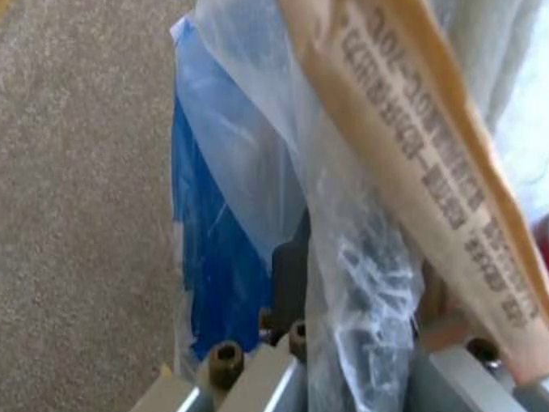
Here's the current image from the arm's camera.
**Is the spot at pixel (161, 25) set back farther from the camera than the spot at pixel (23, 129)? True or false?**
true

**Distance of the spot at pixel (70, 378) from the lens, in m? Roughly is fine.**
About 0.35 m.

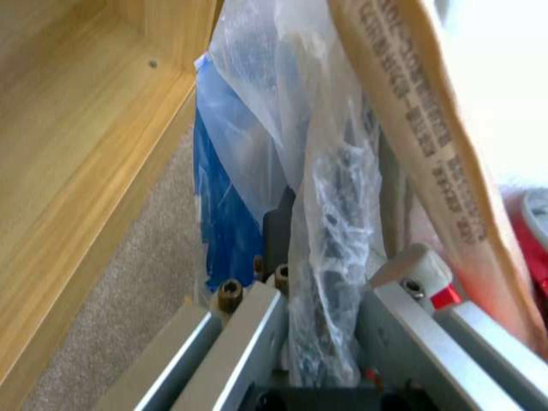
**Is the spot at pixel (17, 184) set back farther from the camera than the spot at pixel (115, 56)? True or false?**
false

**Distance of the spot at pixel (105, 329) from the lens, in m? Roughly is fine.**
About 0.39 m.

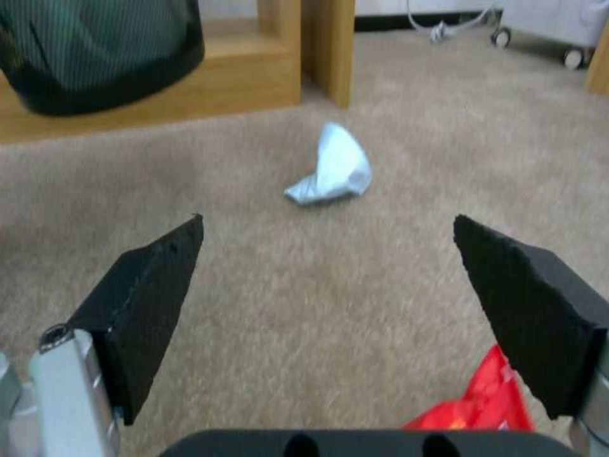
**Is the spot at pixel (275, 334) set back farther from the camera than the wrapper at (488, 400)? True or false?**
true

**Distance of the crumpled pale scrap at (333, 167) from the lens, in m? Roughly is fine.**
About 0.41 m.

